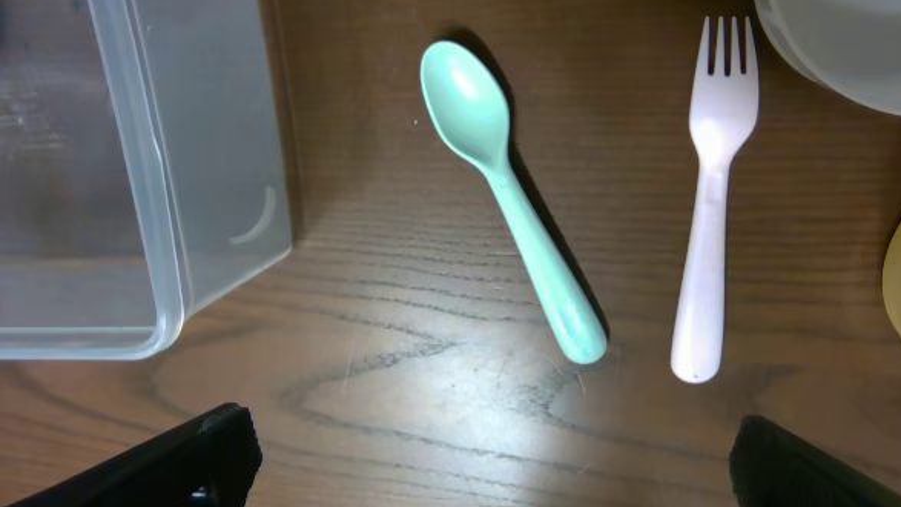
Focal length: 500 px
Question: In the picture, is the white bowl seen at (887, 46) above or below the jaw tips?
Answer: above

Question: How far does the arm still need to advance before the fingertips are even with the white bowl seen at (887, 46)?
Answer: approximately 13.8 centimetres

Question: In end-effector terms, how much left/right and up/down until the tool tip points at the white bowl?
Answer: right 15.4 centimetres; up 7.0 centimetres

